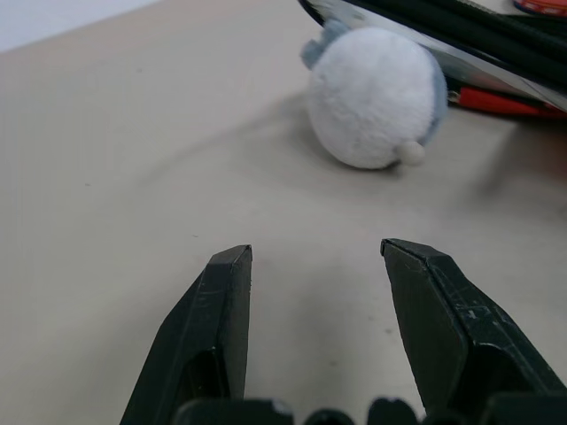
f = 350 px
Input: width check, the small white fluffy ball vs 5.4 cm: is it wider
1: No 2: Yes
Output: 2
Input: What's the range from the camera to the small white fluffy ball?
1: 11 cm 2: 7 cm 3: 17 cm 4: 4 cm
Output: 3
